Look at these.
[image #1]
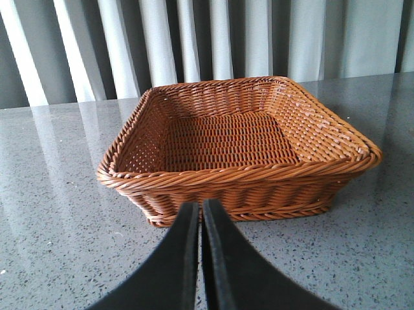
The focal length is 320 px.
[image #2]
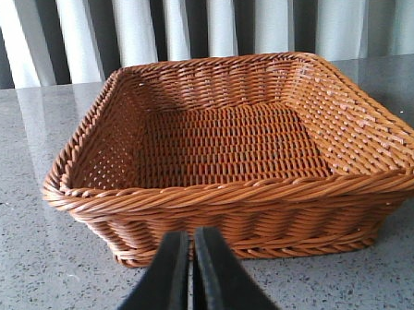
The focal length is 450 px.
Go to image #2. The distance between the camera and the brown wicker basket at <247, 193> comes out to 26 centimeters.
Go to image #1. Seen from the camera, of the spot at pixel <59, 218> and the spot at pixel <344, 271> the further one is the spot at pixel <59, 218>.
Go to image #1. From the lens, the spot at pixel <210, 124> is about 53 centimeters away.
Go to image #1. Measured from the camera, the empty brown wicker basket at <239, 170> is 26 centimeters away.
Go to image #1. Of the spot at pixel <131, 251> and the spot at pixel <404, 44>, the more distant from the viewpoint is the spot at pixel <404, 44>.
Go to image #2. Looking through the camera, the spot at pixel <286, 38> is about 75 centimeters away.
